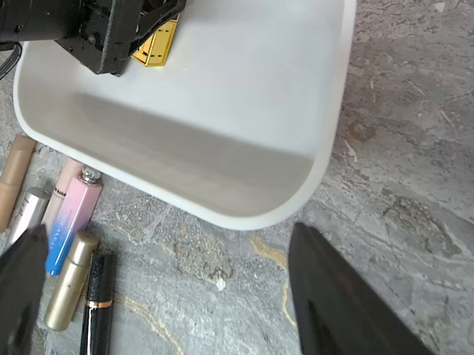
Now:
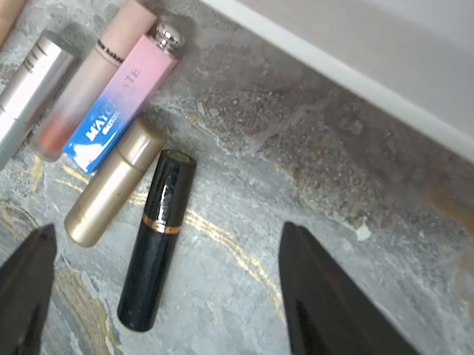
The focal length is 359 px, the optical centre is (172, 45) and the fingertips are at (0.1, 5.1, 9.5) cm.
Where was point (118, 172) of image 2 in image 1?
[69, 270]
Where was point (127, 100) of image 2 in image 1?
[70, 221]
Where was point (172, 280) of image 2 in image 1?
[114, 353]
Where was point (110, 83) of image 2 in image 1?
[60, 211]
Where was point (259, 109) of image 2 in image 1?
[148, 208]
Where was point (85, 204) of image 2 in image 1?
[55, 299]
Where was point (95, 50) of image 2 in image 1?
[53, 193]
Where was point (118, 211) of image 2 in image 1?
[75, 301]
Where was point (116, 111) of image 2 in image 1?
[66, 230]
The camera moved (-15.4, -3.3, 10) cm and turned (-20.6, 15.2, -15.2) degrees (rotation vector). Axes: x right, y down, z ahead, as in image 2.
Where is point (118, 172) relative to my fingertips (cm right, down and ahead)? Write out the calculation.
Same point in image 1: (69, 270)
Lens distortion: small
Corrected for the turn = (69, 270) rotated by (20.6, -15.2, 15.2) degrees = (-63, 91)
Disparity in x = -63 - 118 = -181 px
Pixels from centre = -63 - 172 = -235 px
Depth = (focal length * move right - pixels from centre * move ahead) / disparity = (359 * (-15.4) - (-235) * 10) / (-181) = (-5528.6 - (-2350)) / (-181) = -3178.6 / (-181) = 17.6 cm
Right of the camera ≈ -2.6 cm
Down from the camera ≈ 5.8 cm
From the fingertips = (right, down, depth) - fingertips = (-2.6, 5.8, 17.6) - (0.1, 5.1, 9.5) = (-2.7, 0.7, 8.1) cm
Between the fingers? no
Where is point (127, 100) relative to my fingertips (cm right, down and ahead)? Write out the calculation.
Same point in image 1: (70, 221)
Lens distortion: small
Corrected for the turn = (70, 221) rotated by (20.6, -15.2, 15.2) degrees = (-57, 47)
Disparity in x = -57 - 127 = -184 px
Pixels from centre = -57 - 172 = -229 px
Depth = (focal length * move right - pixels from centre * move ahead) / disparity = (359 * (-15.4) - (-229) * 10) / (-184) = (-5528.6 - (-2290)) / (-184) = -3238.6 / (-184) = 17.6 cm
Right of the camera ≈ -2.2 cm
Down from the camera ≈ 2.5 cm
From the fingertips = (right, down, depth) - fingertips = (-2.2, 2.5, 17.6) - (0.1, 5.1, 9.5) = (-2.3, -2.6, 8.1) cm
Between the fingers? no
